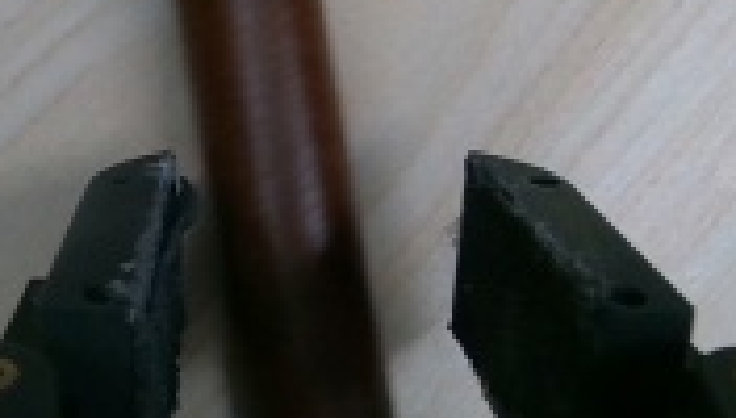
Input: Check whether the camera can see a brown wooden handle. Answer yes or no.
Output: yes
